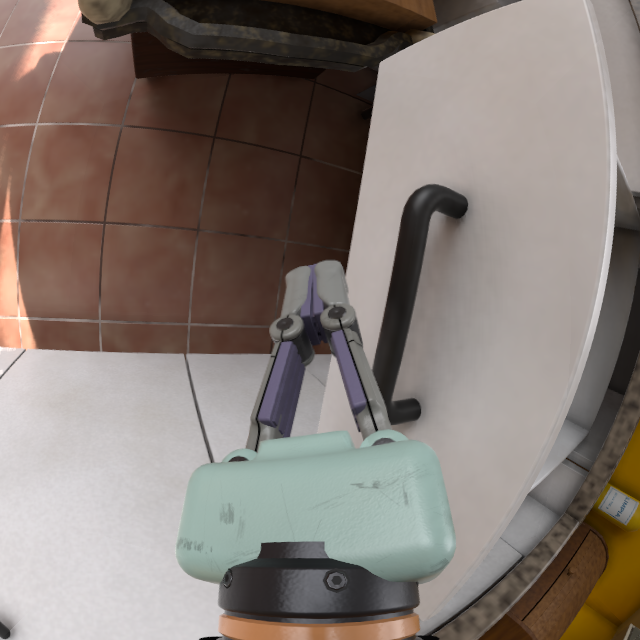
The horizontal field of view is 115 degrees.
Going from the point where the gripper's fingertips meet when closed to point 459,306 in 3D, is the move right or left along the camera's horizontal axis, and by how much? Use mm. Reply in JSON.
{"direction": "right", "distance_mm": 68}

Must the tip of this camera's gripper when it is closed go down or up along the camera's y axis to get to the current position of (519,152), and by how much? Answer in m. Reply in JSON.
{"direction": "up", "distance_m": 0.065}

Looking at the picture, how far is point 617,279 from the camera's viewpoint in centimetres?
33.4

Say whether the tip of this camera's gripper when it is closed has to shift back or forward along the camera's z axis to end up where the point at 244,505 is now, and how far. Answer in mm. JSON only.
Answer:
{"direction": "back", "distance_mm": 77}

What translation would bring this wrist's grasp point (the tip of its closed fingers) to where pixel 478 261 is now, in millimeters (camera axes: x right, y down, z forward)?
(74, -18, 4)

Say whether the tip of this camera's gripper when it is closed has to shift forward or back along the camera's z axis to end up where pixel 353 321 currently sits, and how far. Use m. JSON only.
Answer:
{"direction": "back", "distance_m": 0.027}

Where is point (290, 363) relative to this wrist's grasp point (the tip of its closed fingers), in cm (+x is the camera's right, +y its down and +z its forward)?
(-0.8, 2.2, -3.3)

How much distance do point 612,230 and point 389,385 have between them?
4.71 inches

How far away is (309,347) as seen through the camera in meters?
0.111

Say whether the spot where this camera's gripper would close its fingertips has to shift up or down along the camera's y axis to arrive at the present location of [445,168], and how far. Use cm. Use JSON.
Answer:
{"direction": "up", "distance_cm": 7.2}

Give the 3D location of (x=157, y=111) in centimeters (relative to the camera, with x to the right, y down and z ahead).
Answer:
(-42.6, -54.7, 63.7)

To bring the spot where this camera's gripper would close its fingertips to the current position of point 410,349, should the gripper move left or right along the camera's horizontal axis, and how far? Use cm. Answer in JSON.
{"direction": "right", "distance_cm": 5.1}

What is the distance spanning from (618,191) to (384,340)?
0.346m

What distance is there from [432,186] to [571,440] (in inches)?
17.25

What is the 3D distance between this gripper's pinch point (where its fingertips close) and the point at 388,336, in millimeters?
36

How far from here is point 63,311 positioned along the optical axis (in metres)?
0.664

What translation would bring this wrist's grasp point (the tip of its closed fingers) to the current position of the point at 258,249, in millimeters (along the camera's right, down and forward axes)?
(-174, -192, 753)

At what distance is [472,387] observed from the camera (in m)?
0.133

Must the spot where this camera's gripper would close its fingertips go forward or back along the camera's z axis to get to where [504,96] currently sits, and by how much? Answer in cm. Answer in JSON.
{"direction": "back", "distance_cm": 2.0}

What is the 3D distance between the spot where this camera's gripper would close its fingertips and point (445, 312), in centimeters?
6.7
